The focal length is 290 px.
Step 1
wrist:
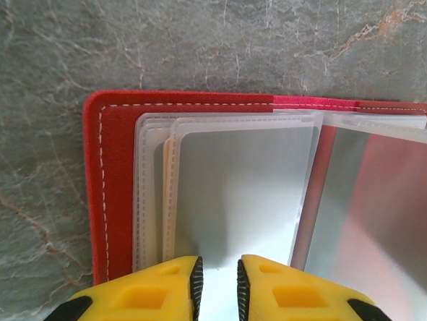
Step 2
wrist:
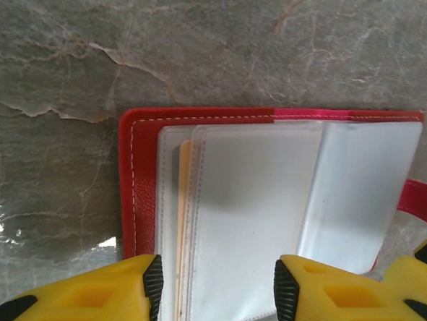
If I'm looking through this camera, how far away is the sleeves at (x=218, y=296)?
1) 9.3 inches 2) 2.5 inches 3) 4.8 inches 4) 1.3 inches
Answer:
3
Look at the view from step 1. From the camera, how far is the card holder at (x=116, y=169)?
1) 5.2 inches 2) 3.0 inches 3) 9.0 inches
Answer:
2
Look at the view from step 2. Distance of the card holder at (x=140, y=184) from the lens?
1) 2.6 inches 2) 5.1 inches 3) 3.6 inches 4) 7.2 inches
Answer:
3
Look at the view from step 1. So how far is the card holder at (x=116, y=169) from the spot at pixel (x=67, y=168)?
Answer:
0.5 inches.
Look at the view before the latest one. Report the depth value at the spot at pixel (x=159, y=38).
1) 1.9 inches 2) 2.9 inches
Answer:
2
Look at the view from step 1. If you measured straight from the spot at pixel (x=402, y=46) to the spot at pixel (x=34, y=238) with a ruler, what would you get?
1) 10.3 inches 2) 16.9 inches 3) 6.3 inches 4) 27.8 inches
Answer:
3
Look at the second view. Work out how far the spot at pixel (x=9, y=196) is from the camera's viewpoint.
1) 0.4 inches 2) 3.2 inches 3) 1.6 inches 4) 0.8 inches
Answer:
2
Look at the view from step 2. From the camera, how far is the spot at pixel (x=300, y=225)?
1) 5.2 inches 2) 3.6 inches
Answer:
1
